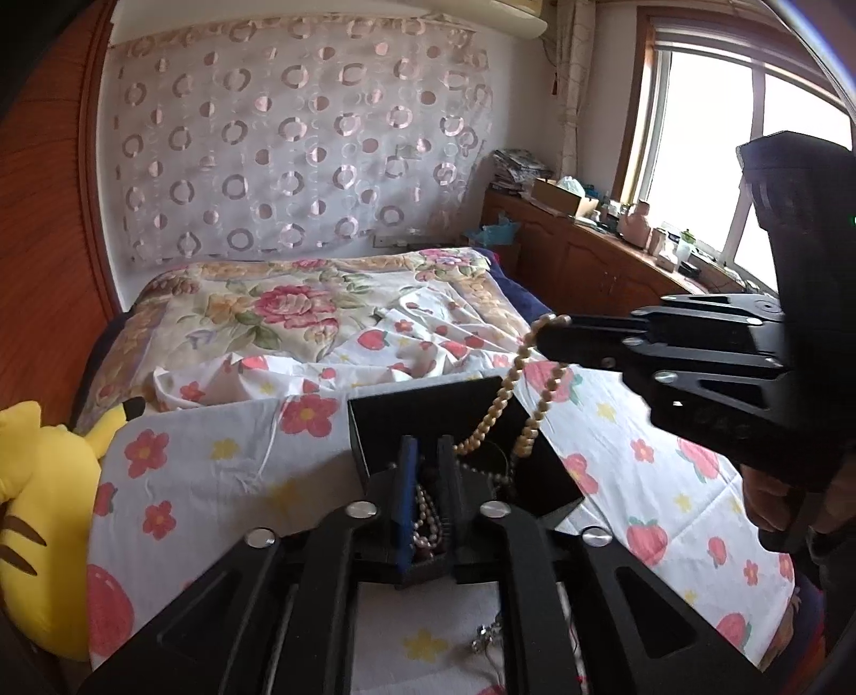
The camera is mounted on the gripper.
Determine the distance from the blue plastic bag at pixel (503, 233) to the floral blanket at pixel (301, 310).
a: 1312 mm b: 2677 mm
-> a
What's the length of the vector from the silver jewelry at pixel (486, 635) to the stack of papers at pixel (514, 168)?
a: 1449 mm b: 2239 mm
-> b
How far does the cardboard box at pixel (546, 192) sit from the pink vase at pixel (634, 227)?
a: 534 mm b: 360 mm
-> a
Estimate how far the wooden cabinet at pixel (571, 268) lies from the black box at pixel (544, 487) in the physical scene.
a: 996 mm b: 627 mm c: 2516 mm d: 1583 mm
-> d
